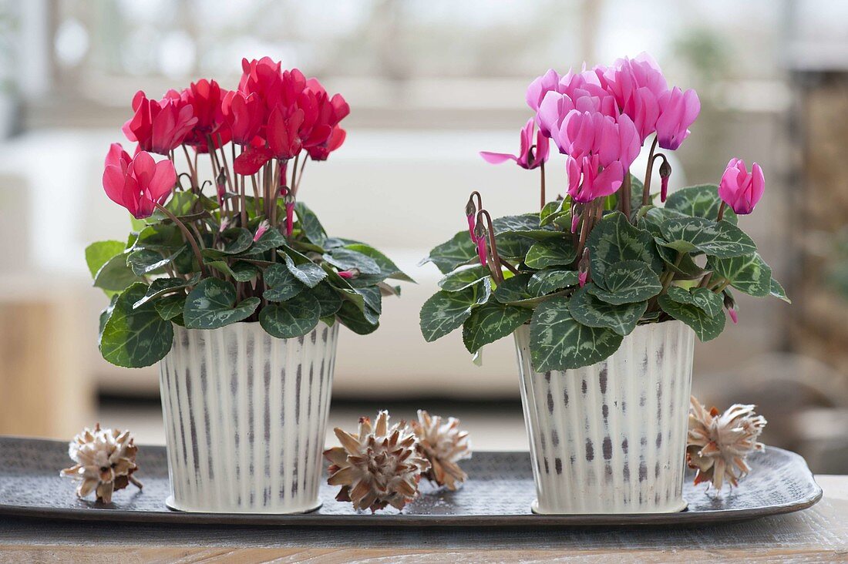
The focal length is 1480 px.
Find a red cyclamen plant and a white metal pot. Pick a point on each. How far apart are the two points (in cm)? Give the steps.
Red cyclamen plant: pixel (228, 222), depth ≈ 97.2 cm
White metal pot: pixel (611, 426), depth ≈ 95.5 cm
Offset across the image ≈ 28.3 cm
Depth offset = 97.2 - 95.5 = 1.7 cm
Distance = √(offset across the image² + depth offset²) = √(28.3² + 1.7²) = 28.4 cm
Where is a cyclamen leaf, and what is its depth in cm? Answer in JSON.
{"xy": [567, 339], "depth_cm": 92.6}
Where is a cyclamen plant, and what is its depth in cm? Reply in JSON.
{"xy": [601, 229], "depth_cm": 94.5}
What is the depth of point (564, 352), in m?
0.92
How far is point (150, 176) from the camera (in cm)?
91.6
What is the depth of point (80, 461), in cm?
101.6
